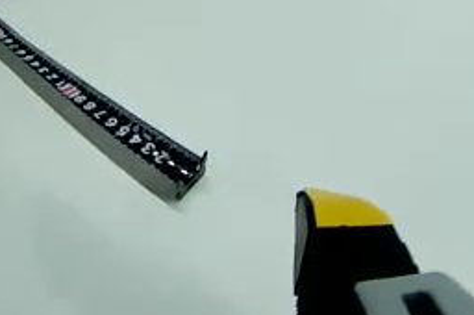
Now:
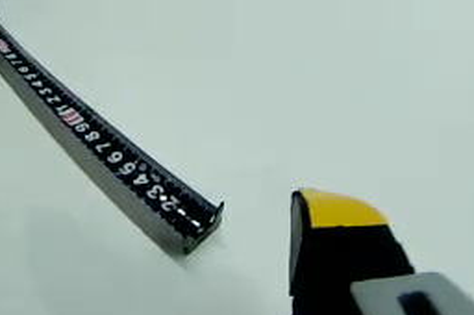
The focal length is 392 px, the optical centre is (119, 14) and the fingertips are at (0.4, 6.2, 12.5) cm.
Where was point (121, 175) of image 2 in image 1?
[118, 136]
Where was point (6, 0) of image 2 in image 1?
out of view
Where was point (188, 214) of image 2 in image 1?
[177, 165]
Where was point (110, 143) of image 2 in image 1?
[105, 111]
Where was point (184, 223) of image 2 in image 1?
[175, 171]
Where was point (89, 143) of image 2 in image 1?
[88, 111]
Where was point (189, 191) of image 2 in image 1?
[177, 146]
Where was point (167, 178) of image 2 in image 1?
[157, 136]
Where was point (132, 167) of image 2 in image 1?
[126, 129]
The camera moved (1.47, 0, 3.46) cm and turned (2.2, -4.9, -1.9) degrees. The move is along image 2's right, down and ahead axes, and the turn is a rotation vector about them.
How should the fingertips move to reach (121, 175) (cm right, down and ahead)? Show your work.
Match in image 1: (118, 136)
Lens distortion: large, but it has little effect on this depth
Corrected for the turn = (118, 136) rotated by (-2.2, 4.9, 1.9) degrees = (147, 154)
Disparity in x = 147 - 121 = 26 px
Pixels from centre = 147 - 119 = 28 px
Depth = (focal length · move right - pixels from centre · move ahead) / disparity = (392 · 1.47 - 28 · 3.46) / 26 = (576.24 - 96.88) / 26 = 479.36 / 26 = 18.4 cm
Right of the camera ≈ 0.1 cm
Down from the camera ≈ 8.0 cm
Offset = (right, down, depth) - fingertips = (0.1, 8.0, 18.4) - (0.4, 6.2, 12.5) = (-0.3, 1.8, 5.9) cm
Is that point where the fingertips would close? no
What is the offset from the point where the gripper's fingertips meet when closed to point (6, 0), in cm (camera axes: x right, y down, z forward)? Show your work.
Match in image 1: out of view, so can't triangulate
Depth ≈ 35.0 cm
Right of the camera ≈ -10.4 cm
Down from the camera ≈ -1.3 cm
Offset = (right, down, depth) - fingertips = (-10.4, -1.3, 35.0) - (0.4, 6.2, 12.5) = (-10.8, -7.5, 22.5) cm
Is that point where the fingertips would close? no
